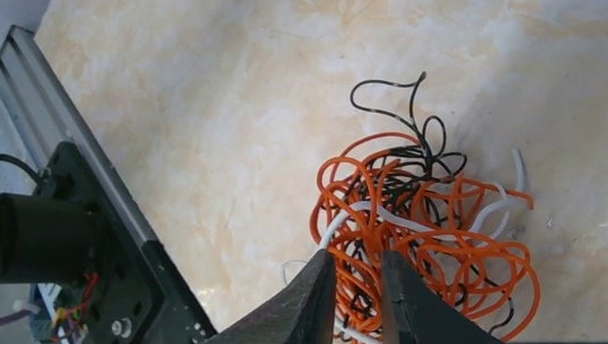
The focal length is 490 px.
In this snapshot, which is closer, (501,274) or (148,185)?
(501,274)

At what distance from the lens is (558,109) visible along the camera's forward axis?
7.71 inches

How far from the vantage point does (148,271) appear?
1.160ft

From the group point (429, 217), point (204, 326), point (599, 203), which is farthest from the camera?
point (204, 326)

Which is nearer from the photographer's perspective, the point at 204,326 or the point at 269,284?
the point at 269,284

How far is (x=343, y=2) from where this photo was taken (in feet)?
0.933

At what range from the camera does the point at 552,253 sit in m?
0.188

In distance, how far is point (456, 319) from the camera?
87 millimetres

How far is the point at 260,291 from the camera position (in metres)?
0.291

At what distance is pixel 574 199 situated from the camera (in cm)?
18.6

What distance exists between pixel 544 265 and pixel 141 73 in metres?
0.336

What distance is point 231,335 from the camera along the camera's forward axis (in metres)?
0.084

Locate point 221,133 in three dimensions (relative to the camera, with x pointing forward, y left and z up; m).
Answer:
(0.336, 0.053, 0.025)

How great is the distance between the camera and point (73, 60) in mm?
488

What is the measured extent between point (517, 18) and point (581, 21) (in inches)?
1.13

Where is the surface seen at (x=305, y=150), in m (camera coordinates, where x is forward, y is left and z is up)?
(0.285, -0.002, 0.012)

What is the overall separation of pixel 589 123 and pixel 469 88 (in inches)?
2.25

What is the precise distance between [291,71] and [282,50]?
18 millimetres

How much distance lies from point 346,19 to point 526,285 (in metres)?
0.175

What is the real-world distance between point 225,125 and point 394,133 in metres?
0.132

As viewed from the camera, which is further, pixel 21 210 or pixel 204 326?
pixel 21 210

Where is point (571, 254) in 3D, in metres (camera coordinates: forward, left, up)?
(0.183, -0.108, -0.033)

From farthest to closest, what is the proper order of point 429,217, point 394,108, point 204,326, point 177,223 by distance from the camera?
point 177,223 → point 204,326 → point 394,108 → point 429,217
